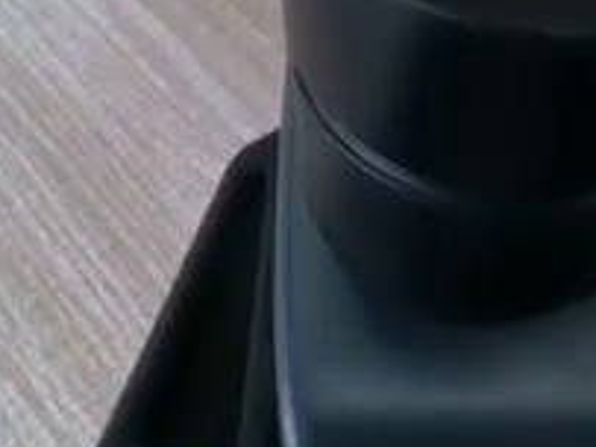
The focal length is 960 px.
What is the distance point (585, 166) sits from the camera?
0.065 m

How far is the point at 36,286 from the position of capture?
208mm

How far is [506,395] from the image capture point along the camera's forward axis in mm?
79

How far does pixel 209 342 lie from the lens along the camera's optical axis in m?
0.093

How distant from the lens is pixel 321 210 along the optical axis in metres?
0.082

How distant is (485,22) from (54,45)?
207mm

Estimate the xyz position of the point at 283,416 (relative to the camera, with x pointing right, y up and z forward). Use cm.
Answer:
(-0.1, -1.6, 8.2)

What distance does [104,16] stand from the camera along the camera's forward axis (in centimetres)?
25.0

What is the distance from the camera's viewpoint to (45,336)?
20.0cm

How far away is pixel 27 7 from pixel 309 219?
0.630 feet

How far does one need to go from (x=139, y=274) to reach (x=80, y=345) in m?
0.019

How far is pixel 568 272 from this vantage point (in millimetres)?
76

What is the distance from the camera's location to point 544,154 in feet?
0.208

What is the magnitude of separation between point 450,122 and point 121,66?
187 millimetres

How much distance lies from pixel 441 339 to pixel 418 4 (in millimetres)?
34

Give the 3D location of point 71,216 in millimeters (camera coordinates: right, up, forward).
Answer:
(-50, 2, 216)

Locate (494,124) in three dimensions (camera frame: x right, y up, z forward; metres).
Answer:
(0.013, 0.006, 0.062)

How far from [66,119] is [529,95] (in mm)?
187
